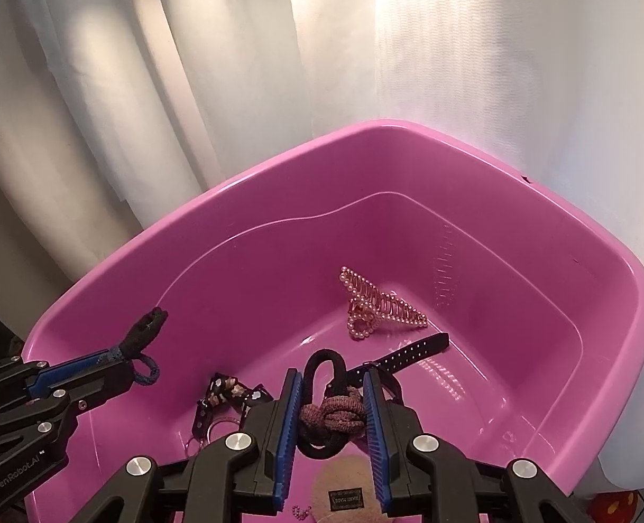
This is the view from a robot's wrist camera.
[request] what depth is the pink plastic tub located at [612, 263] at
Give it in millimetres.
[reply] 128 millimetres from the camera.
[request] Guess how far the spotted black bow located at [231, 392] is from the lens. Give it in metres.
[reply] 0.283 metres from the camera.
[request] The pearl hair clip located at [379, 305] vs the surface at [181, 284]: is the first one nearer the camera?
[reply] no
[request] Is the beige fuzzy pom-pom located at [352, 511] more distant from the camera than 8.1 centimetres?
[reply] yes
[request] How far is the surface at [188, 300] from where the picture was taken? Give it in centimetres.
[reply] Around 24.4 centimetres.
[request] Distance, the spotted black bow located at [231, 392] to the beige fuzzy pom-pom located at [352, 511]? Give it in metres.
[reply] Looks like 0.159 metres.
